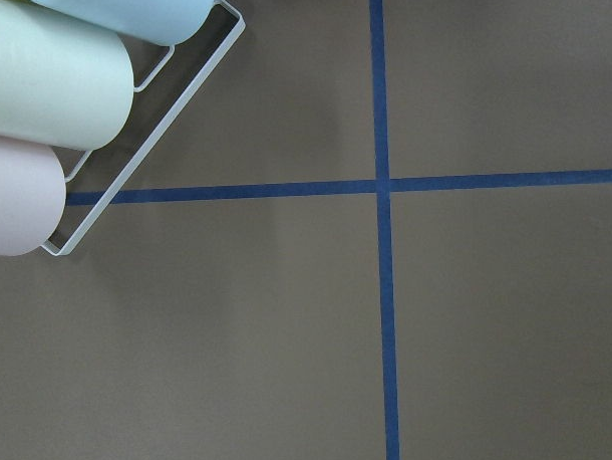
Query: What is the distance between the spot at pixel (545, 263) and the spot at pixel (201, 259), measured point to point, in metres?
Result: approx 0.259 m
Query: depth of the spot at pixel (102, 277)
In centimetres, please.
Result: Estimated at 36.4 cm.
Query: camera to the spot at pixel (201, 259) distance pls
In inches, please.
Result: Looks like 14.1 in.
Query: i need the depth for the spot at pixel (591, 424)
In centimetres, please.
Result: 34.2 cm, roughly.
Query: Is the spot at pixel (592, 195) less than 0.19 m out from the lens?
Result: no
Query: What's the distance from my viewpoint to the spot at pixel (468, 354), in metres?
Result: It's 0.348 m away.
